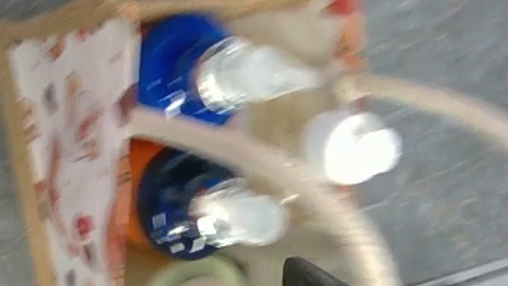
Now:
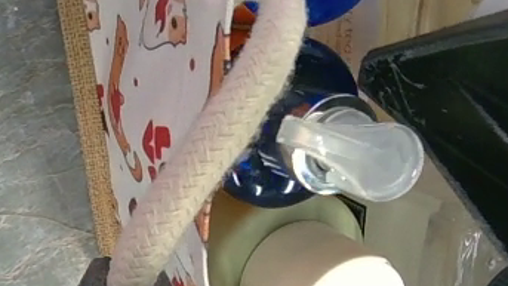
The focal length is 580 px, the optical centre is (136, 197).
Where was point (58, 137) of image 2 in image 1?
[5, 224]
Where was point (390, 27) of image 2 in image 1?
[249, 135]
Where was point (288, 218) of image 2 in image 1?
[190, 274]
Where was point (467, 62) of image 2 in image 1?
moved
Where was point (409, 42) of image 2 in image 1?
moved
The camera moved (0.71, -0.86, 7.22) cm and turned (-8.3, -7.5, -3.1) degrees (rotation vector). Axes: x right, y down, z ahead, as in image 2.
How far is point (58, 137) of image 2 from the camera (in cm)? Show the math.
Match in image 1: (5, 224)
Lens distortion: small
Corrected for the turn = (5, 224) rotated by (8.3, 7.5, 3.1) degrees = (84, 135)
Disparity in x = 84 - 58 = 26 px
Pixels from centre = 84 - 136 = -52 px
Depth = (focal length * move right - pixels from centre * move ahead) / disparity = (580 * 0.71 - (-52) * 7.22) / 26 = (411.8 - (-375.44)) / 26 = 787.24 / 26 = 30.3 cm
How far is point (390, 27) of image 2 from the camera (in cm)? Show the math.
Match in image 1: (249, 135)
Lens distortion: small
Corrected for the turn = (249, 135) rotated by (8.3, 7.5, 3.1) degrees = (340, 53)
Disparity in x = 340 - 390 = -50 px
Pixels from centre = 340 - 136 = 204 px
Depth = (focal length * move right - pixels from centre * move ahead) / disparity = (580 * 0.71 - 204 * 7.22) / (-50) = (411.8 - 1472.88) / (-50) = -1061.08 / (-50) = 21.2 cm
